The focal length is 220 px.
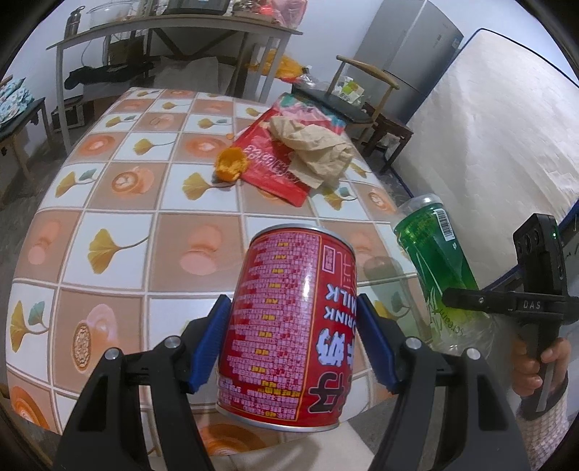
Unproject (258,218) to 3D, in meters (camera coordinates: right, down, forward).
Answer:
(-0.035, -0.029, 0.255)

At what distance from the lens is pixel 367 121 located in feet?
3.430

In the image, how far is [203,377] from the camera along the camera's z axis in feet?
0.214

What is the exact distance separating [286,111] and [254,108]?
0.181m

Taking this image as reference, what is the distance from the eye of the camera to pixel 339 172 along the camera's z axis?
30.9 cm

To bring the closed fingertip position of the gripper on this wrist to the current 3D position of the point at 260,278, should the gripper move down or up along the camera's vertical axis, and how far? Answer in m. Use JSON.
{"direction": "up", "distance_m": 0.020}

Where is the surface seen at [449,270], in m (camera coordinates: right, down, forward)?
(0.153, 0.026, 0.171)

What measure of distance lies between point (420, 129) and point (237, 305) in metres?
1.976

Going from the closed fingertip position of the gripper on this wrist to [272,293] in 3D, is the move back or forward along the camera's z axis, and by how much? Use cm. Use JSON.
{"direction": "back", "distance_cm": 4.5}

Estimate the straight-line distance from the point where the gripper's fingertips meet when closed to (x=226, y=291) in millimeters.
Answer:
82

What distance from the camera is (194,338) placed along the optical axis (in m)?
0.073

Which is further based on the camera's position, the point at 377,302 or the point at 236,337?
the point at 377,302

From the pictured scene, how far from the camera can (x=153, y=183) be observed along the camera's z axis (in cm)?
23.2

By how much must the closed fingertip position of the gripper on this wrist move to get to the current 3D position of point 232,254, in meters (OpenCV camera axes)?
(-0.056, -0.024, 0.084)

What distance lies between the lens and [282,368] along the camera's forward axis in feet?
0.229

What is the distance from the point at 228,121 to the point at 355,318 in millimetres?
428

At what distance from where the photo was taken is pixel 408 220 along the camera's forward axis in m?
0.203

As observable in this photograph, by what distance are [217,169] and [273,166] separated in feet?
0.273

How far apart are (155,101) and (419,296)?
644 mm

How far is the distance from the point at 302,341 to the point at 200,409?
12.3 centimetres

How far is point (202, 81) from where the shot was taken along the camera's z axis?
3.333 feet

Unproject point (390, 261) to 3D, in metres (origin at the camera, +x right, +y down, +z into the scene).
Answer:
(0.139, 0.024, 0.284)

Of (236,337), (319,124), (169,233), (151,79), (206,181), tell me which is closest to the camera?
(236,337)

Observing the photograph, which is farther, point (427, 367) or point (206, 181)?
point (206, 181)

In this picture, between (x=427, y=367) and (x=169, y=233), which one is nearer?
(x=427, y=367)

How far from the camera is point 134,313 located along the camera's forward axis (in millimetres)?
146

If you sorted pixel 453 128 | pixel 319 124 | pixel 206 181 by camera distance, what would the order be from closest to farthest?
pixel 206 181
pixel 319 124
pixel 453 128
